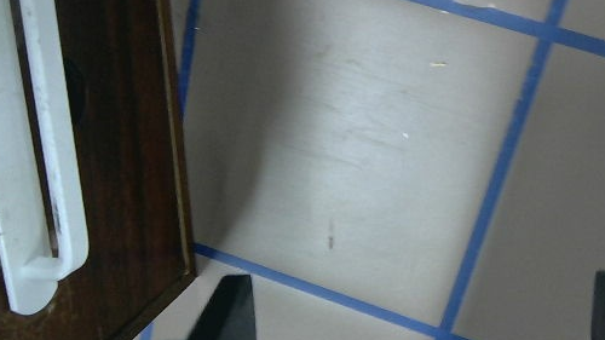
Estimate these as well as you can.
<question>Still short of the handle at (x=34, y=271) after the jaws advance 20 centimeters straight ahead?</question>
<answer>No.</answer>
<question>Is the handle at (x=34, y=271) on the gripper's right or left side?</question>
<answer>left</answer>
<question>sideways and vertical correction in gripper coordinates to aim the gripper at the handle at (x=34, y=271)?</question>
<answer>18.3 centimeters left, 4.5 centimeters down.</answer>
